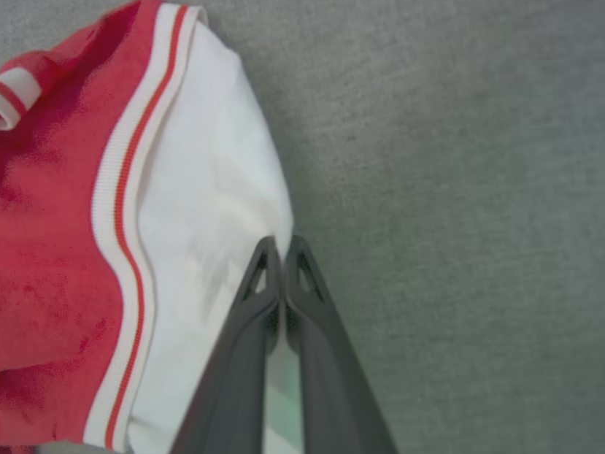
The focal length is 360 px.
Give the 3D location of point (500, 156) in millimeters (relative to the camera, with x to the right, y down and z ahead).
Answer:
(59, -21, 110)

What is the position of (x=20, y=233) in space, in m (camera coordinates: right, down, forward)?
(-0.119, 0.003, 0.140)

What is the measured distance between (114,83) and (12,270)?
0.095m

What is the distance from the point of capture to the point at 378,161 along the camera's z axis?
116mm

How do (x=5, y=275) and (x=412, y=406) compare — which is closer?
(x=412, y=406)

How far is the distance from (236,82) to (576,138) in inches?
4.09

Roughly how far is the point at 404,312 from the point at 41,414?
15.8cm

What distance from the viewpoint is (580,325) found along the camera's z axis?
109 mm

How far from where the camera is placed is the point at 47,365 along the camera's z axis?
14.7 centimetres

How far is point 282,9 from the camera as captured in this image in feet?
0.392

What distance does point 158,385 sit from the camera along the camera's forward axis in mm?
133

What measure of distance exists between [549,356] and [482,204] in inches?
1.98

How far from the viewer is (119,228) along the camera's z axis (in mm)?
132

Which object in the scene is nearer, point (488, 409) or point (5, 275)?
point (488, 409)

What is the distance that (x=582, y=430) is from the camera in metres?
0.111

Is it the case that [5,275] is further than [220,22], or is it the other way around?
[5,275]

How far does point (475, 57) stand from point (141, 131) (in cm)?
11.4

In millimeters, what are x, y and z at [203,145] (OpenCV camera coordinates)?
(-35, -29, 123)

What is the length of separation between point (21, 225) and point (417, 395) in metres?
0.167

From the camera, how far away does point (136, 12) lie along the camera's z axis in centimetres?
12.7

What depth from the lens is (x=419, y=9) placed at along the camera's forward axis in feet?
0.366
